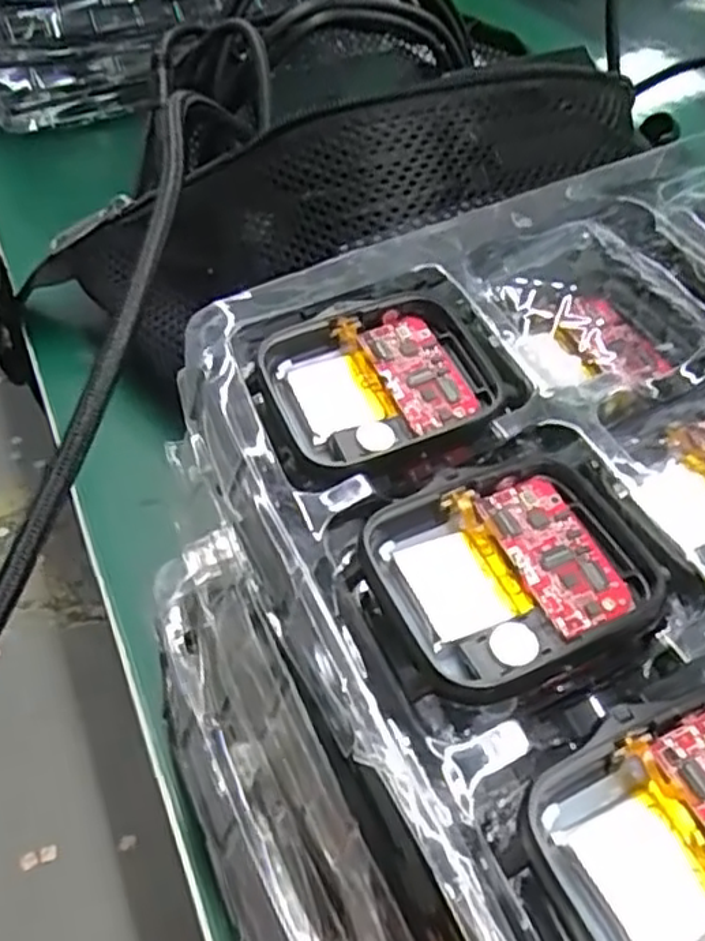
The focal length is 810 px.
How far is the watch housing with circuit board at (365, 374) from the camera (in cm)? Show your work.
Edge pixels: (259, 406), (464, 330)
Physical size ≈ 4.4 cm
Size in the image = sqrt((464 - 259)^2 + (406 - 330)^2) = 219 px
Distance from the camera = focal length * physical size / size in the image = 810 * 4.4 / 219 = 16.3 cm
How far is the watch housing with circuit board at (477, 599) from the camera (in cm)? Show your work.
Edge pixels: (392, 629), (619, 514)
Physical size ≈ 4.2 cm
Size in the image = sqrt((619 - 392)^2 + (629 - 514)^2) = 254 px
Distance from the camera = focal length * physical size / size in the image = 810 * 4.2 / 254 = 13.4 cm
